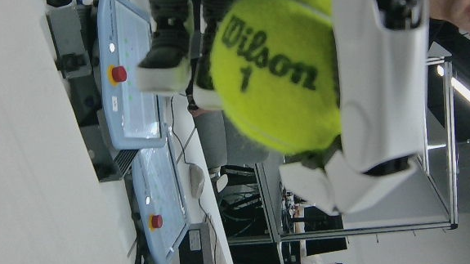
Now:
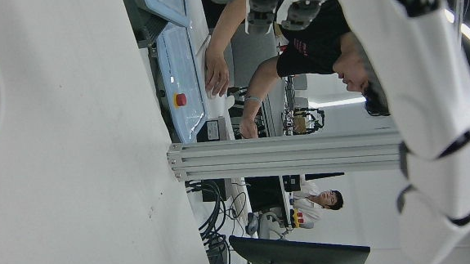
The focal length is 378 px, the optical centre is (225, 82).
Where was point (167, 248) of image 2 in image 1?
out of view
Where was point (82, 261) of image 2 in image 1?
out of view
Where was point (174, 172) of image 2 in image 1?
out of view
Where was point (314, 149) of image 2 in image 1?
out of view
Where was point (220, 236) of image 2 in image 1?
out of view
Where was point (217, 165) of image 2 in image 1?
out of view
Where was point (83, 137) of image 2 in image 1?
out of view
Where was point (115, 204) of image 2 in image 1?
out of view
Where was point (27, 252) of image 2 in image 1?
out of view
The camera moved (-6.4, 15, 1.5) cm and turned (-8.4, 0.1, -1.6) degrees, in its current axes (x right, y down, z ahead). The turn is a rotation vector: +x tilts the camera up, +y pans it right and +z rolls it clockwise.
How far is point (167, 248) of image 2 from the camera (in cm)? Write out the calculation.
In image 1: out of view, so can't triangulate
Depth ≈ 67.8 cm
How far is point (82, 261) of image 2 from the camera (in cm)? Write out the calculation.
In image 1: out of view, so can't triangulate
Depth ≈ 43.5 cm
